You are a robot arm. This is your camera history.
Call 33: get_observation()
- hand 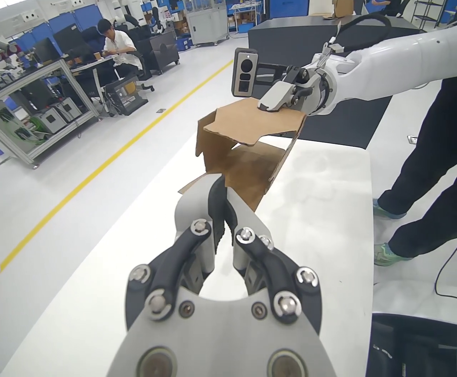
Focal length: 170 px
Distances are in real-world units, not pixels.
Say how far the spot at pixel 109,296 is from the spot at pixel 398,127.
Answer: Roughly 2.39 metres
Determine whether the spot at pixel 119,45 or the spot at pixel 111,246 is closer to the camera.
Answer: The spot at pixel 111,246
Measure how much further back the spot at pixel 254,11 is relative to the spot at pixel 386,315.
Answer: Roughly 4.64 metres
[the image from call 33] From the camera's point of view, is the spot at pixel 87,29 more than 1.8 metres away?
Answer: Yes
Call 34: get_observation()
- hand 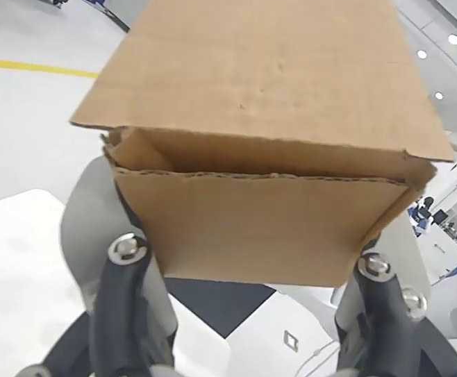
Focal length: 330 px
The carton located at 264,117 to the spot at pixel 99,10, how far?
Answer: Roughly 6.78 metres
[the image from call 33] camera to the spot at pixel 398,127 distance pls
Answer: Roughly 1.50 metres
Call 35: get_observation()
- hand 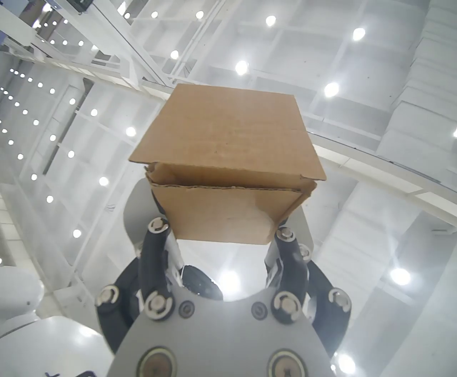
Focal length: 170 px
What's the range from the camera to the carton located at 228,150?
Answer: Roughly 0.09 metres
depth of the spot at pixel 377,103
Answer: Roughly 5.85 metres
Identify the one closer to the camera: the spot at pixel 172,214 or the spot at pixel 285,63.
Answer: The spot at pixel 172,214
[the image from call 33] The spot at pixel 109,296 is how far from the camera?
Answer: Roughly 0.35 metres
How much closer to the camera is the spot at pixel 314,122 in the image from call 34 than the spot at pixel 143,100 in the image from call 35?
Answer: 8.39 metres
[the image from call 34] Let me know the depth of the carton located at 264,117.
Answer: Roughly 0.08 metres
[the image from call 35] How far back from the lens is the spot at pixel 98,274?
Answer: Roughly 7.89 metres
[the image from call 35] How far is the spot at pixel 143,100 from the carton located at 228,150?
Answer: Roughly 10.36 metres
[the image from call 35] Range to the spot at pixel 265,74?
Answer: Roughly 7.24 metres
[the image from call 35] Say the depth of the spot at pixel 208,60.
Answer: Roughly 7.79 metres
